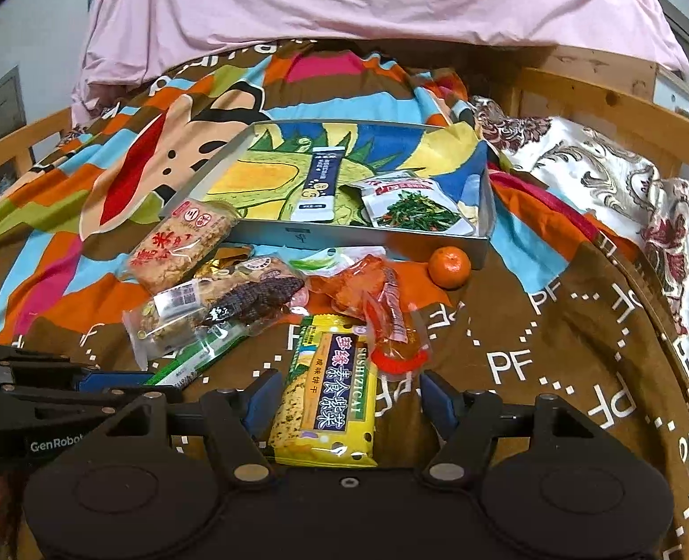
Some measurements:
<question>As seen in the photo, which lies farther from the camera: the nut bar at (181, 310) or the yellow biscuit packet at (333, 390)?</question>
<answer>The nut bar</answer>
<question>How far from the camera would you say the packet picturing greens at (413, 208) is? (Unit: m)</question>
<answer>Around 0.320 meters</answer>
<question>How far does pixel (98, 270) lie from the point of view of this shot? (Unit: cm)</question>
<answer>Around 30.0 centimeters</answer>
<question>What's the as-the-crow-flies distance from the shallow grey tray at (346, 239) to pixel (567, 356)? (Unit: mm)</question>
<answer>Around 200 millimeters</answer>
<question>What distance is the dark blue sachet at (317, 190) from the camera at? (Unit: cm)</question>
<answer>Around 36.9 centimeters</answer>
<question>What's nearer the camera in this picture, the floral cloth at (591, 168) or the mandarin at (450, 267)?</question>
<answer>The mandarin</answer>
